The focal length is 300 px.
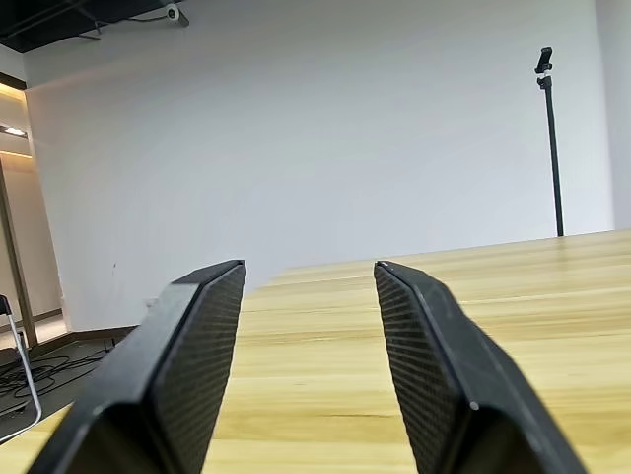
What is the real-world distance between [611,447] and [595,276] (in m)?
0.399

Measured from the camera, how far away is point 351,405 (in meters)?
0.247

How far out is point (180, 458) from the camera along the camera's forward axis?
63mm

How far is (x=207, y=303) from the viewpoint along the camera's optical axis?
0.075 meters

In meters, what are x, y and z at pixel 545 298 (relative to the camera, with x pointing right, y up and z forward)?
(0.314, -0.062, 0.411)

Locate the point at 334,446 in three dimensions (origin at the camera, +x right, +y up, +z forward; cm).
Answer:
(1.2, -13.2, 20.5)

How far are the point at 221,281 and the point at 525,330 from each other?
365 millimetres

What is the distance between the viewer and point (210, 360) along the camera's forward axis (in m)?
0.078

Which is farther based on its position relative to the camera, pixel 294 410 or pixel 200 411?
pixel 294 410

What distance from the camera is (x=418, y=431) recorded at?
0.223ft

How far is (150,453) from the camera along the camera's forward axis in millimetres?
56

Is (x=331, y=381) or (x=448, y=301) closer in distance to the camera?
(x=448, y=301)

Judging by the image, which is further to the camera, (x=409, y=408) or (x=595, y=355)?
(x=595, y=355)

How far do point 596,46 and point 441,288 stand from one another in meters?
3.157

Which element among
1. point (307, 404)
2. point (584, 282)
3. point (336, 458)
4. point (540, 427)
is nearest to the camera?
point (540, 427)

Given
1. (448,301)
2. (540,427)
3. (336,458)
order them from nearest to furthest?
(540,427) → (448,301) → (336,458)

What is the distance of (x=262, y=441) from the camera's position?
0.723 ft

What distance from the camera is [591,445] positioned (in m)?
0.173

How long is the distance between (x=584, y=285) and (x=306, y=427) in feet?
1.497

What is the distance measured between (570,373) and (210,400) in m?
0.294

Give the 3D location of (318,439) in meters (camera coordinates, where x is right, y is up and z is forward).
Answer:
(0.001, -0.132, 0.213)

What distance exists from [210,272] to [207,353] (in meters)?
0.022

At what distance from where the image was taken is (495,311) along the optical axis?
395 millimetres
